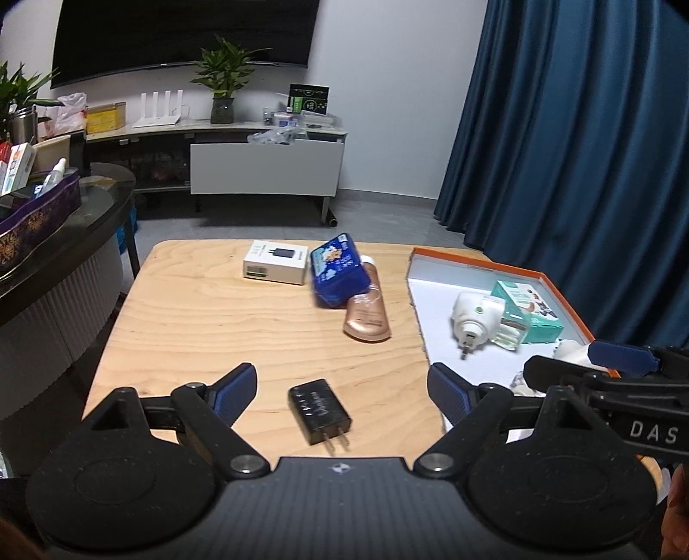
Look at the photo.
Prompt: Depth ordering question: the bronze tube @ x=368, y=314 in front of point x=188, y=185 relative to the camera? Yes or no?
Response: yes

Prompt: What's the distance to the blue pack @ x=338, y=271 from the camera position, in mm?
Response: I'd estimate 348mm.

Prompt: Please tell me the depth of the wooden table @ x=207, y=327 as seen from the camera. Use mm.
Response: About 305mm.

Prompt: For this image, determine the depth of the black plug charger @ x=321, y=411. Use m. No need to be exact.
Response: 0.23m or so.

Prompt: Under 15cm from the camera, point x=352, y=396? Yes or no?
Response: no

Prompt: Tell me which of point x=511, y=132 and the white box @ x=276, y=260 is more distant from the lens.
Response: Farther: point x=511, y=132

